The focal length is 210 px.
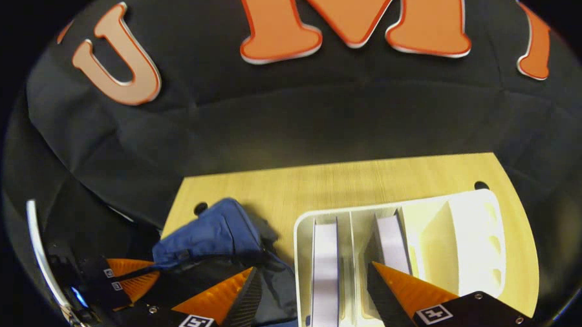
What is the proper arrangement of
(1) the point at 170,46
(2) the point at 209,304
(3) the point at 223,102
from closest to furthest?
(2) the point at 209,304, (1) the point at 170,46, (3) the point at 223,102

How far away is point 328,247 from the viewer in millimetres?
218

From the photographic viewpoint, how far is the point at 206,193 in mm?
596

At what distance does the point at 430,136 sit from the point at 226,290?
0.525 metres

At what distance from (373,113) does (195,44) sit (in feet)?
1.176

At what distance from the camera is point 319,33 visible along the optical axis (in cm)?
24.5

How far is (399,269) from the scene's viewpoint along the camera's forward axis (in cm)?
17.9

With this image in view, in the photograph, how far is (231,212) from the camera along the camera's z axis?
0.430 m

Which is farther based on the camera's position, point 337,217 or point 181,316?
point 337,217

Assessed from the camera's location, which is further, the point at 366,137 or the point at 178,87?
the point at 366,137

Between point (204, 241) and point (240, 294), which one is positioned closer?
point (240, 294)

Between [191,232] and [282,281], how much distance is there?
242 mm

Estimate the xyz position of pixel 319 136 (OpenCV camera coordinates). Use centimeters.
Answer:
(6.4, -7.1, 46.2)

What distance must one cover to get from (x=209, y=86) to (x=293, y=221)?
1.251ft

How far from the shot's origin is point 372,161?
547mm

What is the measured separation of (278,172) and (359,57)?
1.364 feet

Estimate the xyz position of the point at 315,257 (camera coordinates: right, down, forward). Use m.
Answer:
(0.027, 0.121, 0.212)

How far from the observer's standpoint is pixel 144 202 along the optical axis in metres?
0.569

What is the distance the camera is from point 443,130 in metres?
0.397

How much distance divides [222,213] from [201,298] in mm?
364

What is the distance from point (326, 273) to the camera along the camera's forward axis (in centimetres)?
19.4

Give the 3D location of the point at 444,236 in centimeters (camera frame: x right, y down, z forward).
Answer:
(26.8, 14.0, 26.7)

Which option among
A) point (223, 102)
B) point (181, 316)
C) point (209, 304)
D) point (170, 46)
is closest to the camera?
point (181, 316)
